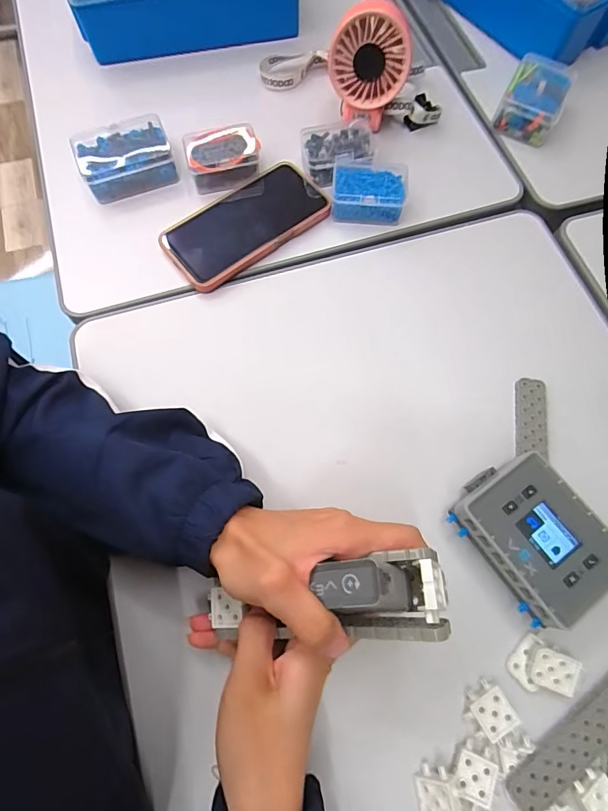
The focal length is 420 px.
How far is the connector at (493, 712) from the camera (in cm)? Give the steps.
Edges: (479, 683), (512, 732)
Physical size parallel to the image plane ~ 4.1 cm
Size in the image = sqrt((512 - 479)**2 + (732 - 683)**2) = 59 px
Depth = focal length * physical size / size in the image = 420 * 4.1 / 59 = 29.2 cm
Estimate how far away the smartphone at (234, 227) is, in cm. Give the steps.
Edges: (175, 266), (313, 182)
Physical size parallel to the image plane ~ 16.6 cm
Size in the image = sqrt((313 - 175)**2 + (266 - 182)**2) = 162 px
Depth = focal length * physical size / size in the image = 420 * 16.6 / 162 = 43.0 cm
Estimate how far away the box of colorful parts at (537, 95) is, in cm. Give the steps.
Edges: (551, 60), (516, 140)
Physical size parallel to the image plane ~ 10.0 cm
Size in the image = sqrt((551 - 516)**2 + (140 - 60)**2) = 87 px
Depth = focal length * physical size / size in the image = 420 * 10.0 / 87 = 48.3 cm
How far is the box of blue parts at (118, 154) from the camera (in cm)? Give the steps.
Edges: (78, 173), (170, 144)
Physical size parallel to the image plane ~ 10.1 cm
Size in the image = sqrt((170 - 78)**2 + (173 - 144)**2) = 96 px
Depth = focal length * physical size / size in the image = 420 * 10.1 / 96 = 44.2 cm
